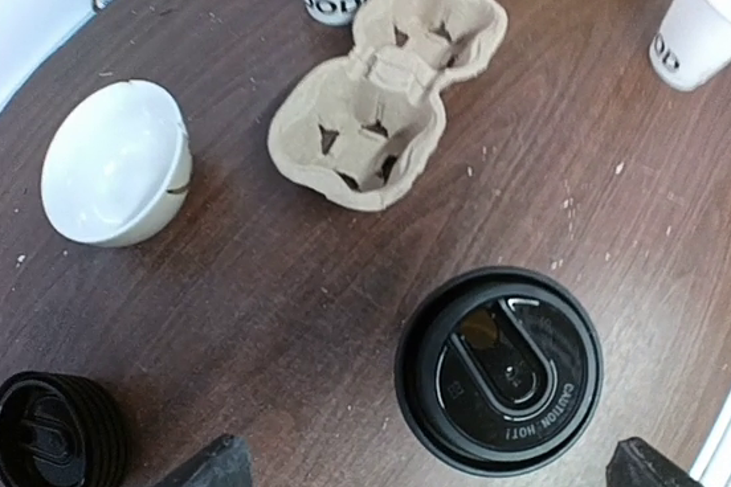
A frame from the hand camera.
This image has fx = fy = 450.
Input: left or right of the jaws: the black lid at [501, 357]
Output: right
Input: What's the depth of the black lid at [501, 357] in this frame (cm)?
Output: 16.7
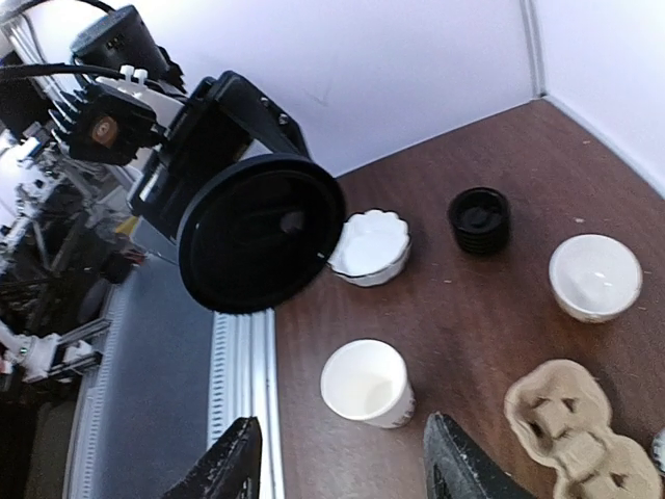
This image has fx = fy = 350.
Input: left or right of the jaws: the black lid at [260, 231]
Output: left
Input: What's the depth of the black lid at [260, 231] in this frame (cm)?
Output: 17.2
